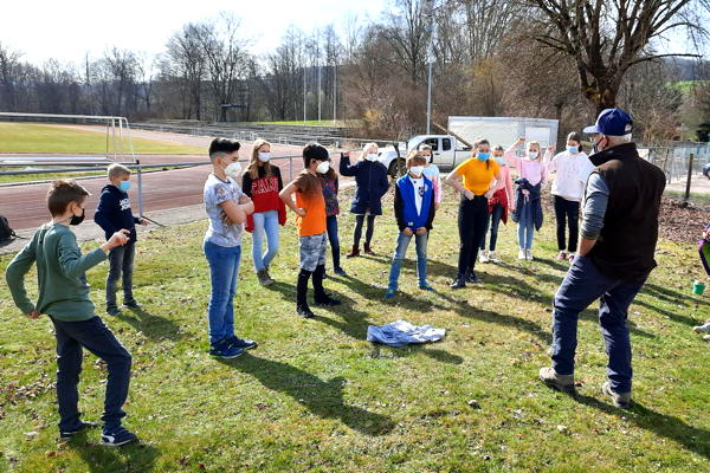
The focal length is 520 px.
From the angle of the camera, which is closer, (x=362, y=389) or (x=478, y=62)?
(x=362, y=389)

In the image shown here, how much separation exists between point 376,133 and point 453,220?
28.8 m

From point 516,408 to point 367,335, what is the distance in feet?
5.89

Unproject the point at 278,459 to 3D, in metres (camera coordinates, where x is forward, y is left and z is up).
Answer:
(3.41, 0.50, -1.46)

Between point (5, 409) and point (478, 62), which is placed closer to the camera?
point (5, 409)

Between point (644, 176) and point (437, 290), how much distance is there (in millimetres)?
3549

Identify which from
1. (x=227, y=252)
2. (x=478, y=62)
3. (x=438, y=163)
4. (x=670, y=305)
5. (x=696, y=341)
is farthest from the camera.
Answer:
(x=478, y=62)

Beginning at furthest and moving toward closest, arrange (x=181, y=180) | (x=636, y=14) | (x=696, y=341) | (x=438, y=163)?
(x=438, y=163) → (x=181, y=180) → (x=636, y=14) → (x=696, y=341)

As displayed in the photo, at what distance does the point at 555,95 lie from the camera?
3073 cm

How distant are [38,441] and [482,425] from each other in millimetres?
3135

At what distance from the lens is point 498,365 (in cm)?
476

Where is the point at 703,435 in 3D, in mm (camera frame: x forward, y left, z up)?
(3701, -2478, -1418)

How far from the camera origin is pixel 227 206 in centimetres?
435

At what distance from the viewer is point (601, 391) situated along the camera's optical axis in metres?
4.28

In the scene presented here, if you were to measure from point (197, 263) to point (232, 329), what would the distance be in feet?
11.8

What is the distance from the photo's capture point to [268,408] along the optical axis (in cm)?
402

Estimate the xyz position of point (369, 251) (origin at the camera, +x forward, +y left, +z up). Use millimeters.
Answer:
(8969, -255, -255)

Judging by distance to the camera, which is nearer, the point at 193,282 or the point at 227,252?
the point at 227,252

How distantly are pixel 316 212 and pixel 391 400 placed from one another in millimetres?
2387

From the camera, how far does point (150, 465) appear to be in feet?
11.0

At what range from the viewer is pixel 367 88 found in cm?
3500

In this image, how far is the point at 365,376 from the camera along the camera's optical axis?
4.51 metres

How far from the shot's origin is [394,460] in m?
3.40
